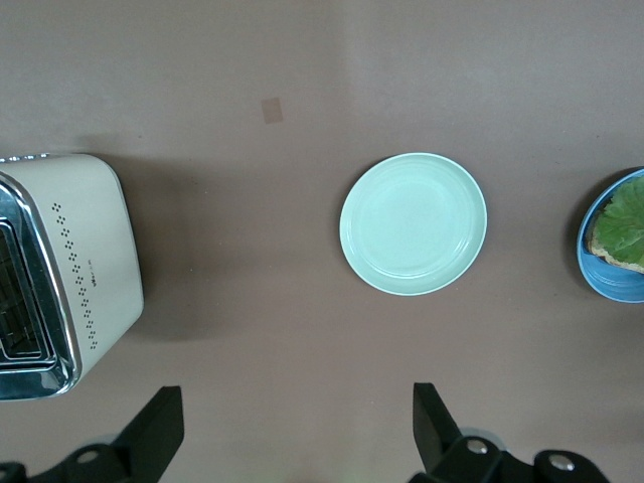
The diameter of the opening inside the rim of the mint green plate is 184 millimeters.
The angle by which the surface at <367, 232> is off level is 4°.
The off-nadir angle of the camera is 17°.
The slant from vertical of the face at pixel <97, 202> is 2°.
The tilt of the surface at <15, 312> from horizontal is 16°.
